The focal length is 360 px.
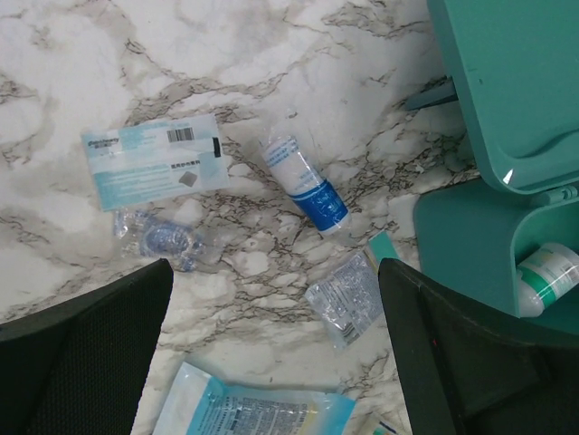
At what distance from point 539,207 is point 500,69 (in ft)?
0.33

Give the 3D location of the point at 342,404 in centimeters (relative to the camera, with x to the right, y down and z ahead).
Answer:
(4.8, 17.6, 34.1)

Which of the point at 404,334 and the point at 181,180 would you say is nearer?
the point at 404,334

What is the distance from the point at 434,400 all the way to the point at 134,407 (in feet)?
0.30

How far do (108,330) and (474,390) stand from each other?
0.09m

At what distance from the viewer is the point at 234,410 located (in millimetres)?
306

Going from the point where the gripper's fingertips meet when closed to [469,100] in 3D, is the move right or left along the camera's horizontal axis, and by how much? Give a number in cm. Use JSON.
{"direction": "right", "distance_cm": 11.5}

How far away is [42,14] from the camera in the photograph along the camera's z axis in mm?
246

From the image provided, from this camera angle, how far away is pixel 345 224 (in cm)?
28.2

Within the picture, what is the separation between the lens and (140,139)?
0.889ft

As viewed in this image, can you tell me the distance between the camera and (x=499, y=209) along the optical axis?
229mm

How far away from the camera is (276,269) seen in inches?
12.47

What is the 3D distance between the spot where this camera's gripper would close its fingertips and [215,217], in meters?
0.16

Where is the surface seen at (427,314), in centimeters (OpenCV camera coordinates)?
(3.8, 2.6, 9.9)

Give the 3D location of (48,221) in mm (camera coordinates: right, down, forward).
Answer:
(-189, -1, 271)

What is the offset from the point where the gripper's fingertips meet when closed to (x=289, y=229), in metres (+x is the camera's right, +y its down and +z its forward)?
(0.004, -0.012, 0.163)

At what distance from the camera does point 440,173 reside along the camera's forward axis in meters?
0.33

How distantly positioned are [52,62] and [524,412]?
323 millimetres

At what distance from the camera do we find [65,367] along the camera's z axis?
0.255ft

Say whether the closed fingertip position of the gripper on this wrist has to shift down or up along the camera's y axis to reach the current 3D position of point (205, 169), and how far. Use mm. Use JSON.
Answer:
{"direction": "up", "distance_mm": 60}

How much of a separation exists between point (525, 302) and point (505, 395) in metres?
0.33

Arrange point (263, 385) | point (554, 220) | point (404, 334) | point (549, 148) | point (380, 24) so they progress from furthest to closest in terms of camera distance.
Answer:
point (554, 220) → point (263, 385) → point (380, 24) → point (549, 148) → point (404, 334)

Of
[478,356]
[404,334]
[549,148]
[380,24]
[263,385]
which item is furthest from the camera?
[263,385]

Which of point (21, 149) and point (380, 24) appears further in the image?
point (380, 24)

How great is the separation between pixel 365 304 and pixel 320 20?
9.65 inches

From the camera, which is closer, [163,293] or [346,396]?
[163,293]

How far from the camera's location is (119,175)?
0.27 metres
